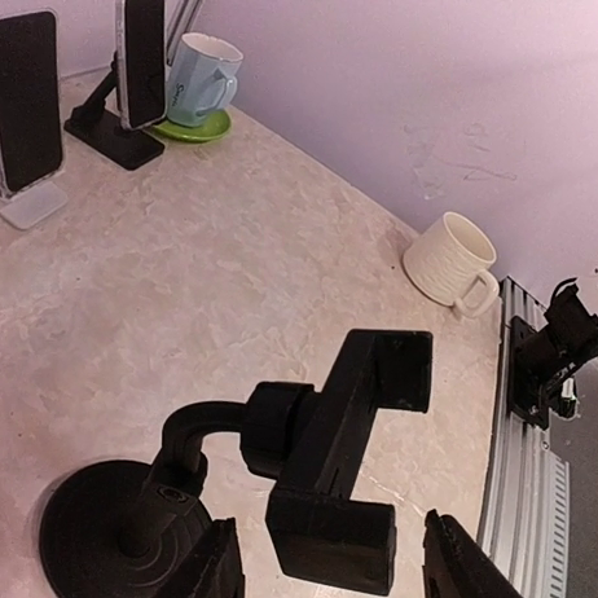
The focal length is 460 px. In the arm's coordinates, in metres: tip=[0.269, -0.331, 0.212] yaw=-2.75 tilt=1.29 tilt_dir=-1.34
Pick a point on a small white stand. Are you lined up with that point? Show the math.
Small white stand: pixel (31, 206)
Where the gripper would land, going straight down: (333, 537)
Error right in the picture ≈ -0.203 m
Error up in the picture ≈ 0.284 m
Picture right, in the arm's axes = (cos(yaw), sin(yaw)) = (cos(-2.75), sin(-2.75)) = (-0.924, -0.382)
Picture up, in the arm's axes = (-sin(yaw), cos(yaw)) = (0.382, -0.924)
Move = error right × picture right + error up × picture up = -0.203 × (-0.924, -0.382) + 0.284 × (0.382, -0.924) = (0.296, -0.185) m
New position = tip + move = (0.269, -0.331) + (0.296, -0.185) = (0.565, -0.516) m
Length of the move = √(0.296² + (-0.185)²) = 0.349 m
Lined up (within 0.02 m)? 0.349 ≥ 0.02, so no
